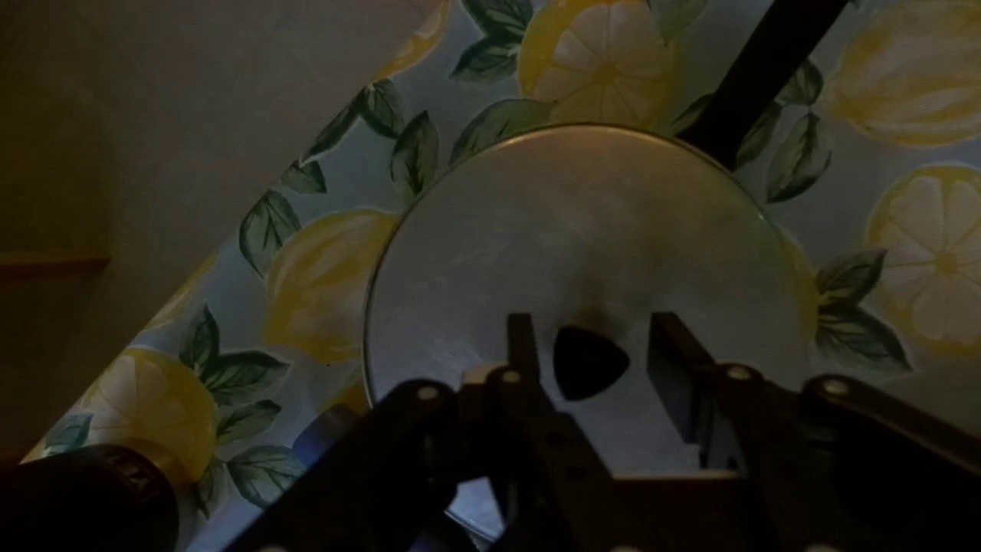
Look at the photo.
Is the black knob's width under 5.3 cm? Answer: yes
